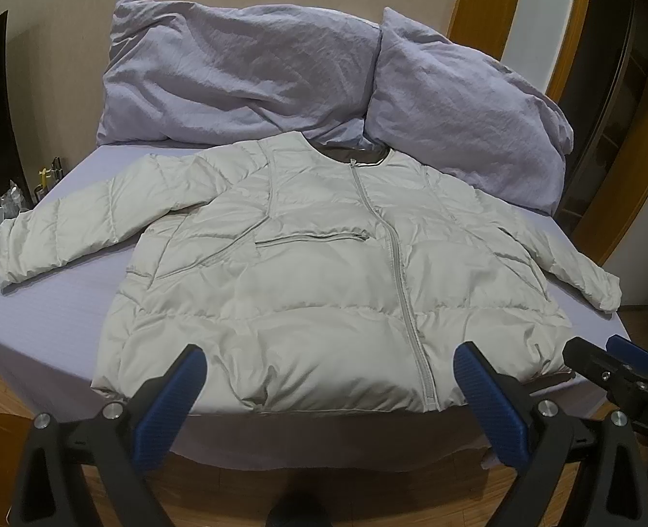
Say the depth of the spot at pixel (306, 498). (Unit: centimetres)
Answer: That's 65.5 centimetres.
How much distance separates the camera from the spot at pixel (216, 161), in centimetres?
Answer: 46.1 centimetres, roughly.
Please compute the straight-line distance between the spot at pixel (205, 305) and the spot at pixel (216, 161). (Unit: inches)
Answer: It comes to 11.9 inches.
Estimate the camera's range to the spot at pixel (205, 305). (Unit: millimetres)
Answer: About 258 millimetres from the camera.
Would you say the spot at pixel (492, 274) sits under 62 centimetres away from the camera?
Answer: yes
